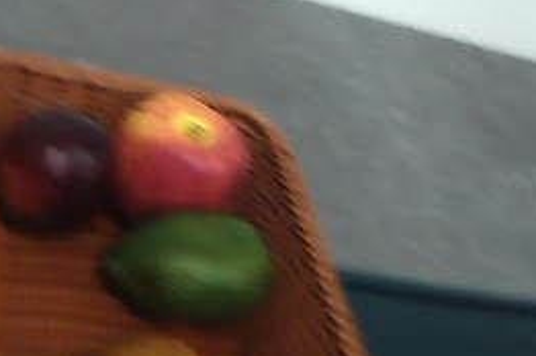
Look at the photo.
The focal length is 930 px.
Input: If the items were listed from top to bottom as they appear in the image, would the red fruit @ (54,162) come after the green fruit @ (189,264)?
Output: no
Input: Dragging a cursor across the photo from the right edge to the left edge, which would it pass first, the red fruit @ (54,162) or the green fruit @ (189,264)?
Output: the green fruit
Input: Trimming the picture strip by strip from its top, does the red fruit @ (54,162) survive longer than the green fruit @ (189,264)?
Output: no
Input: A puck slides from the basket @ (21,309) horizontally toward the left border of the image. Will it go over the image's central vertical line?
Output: no
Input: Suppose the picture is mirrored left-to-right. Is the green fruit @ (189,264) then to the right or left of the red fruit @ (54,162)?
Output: left
